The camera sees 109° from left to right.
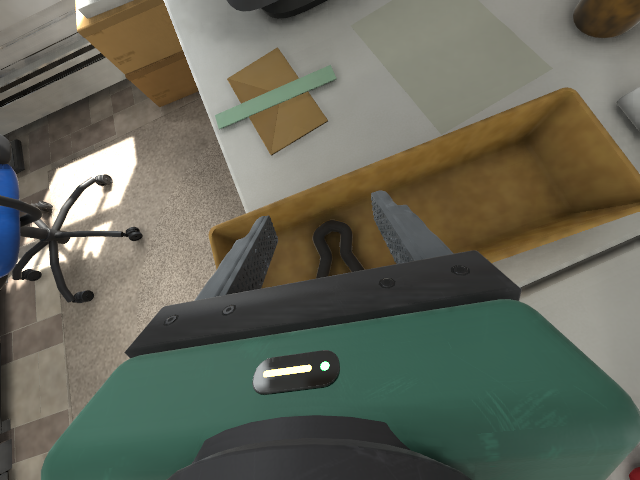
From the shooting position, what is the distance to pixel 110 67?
1.320 m

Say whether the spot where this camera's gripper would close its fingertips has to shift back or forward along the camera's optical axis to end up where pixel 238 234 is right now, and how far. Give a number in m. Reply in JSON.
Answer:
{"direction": "forward", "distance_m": 0.102}

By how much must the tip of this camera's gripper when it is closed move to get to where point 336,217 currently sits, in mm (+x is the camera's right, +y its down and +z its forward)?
(20, -12, 121)

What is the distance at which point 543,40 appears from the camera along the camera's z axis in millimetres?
317

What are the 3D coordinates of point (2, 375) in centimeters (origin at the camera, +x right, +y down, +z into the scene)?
(-164.3, 70.1, 118.4)

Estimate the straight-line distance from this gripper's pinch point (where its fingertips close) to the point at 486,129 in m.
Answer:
0.218

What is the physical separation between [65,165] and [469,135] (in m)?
2.082

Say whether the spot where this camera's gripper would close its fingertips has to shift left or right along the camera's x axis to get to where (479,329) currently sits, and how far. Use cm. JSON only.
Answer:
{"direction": "right", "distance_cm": 3.2}

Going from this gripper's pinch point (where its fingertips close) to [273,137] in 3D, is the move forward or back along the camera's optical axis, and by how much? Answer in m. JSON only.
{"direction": "forward", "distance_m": 0.162}

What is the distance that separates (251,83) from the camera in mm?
373

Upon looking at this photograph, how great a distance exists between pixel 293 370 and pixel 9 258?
1.279 metres

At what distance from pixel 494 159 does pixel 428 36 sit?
0.219 metres

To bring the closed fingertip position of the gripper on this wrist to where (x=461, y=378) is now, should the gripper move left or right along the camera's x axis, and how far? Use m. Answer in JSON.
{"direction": "right", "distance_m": 0.023}

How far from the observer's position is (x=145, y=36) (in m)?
1.042

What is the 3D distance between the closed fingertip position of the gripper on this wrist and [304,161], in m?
0.181

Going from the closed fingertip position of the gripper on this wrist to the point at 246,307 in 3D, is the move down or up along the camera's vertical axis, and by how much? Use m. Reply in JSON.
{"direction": "down", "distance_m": 0.039}

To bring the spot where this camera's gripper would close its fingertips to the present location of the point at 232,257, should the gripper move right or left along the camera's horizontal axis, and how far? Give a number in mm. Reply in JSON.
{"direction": "left", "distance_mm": 51}

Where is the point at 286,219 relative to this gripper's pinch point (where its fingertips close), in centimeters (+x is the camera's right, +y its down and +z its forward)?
(-4.4, -0.8, 10.5)

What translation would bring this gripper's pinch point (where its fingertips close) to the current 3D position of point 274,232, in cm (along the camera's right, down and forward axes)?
(-3.9, 1.2, 0.3)

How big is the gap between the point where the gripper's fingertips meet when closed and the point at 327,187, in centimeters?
8.3
